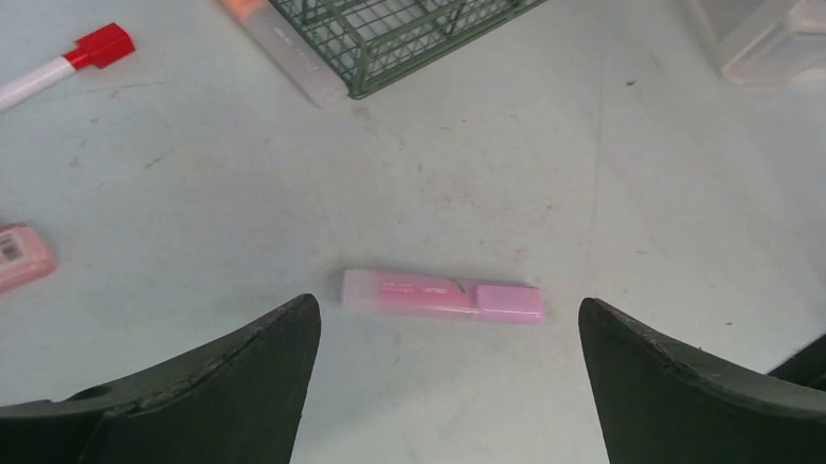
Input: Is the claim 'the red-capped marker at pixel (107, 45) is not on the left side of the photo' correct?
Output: No
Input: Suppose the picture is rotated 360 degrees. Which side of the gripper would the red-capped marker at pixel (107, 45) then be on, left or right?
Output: Left
